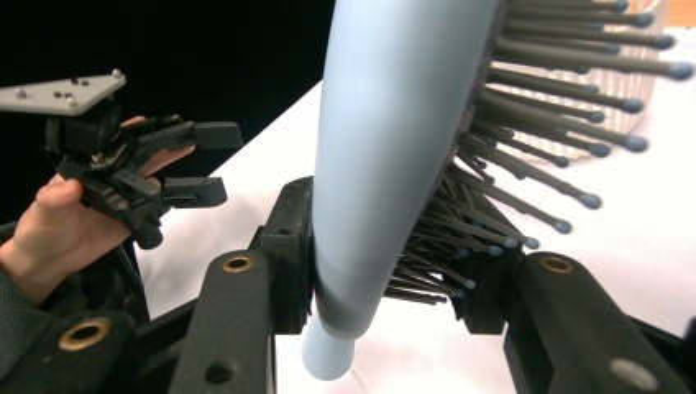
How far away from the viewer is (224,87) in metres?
1.053

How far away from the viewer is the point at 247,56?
1.063 meters

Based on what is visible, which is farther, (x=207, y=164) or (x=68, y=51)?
(x=207, y=164)

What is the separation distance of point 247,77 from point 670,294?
3.609ft

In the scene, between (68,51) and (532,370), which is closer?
(532,370)

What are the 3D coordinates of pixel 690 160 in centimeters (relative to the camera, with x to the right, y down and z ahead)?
(20.9, -2.3, 21.5)

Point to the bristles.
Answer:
[535, 119]

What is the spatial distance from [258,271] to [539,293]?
5.5cm

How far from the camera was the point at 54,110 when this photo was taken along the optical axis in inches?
9.27

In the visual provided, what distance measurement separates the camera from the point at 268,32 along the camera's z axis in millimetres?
1074

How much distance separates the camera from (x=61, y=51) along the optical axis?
2.688ft

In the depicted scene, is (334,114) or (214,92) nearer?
(334,114)

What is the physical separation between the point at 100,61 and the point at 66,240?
0.786m

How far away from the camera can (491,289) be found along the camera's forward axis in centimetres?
8.3

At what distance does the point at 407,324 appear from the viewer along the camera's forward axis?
0.748 ft

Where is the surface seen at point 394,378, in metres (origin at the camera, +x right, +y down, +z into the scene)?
(0.028, 0.107, 0.210)

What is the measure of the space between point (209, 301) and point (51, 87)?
276mm

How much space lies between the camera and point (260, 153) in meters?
0.484
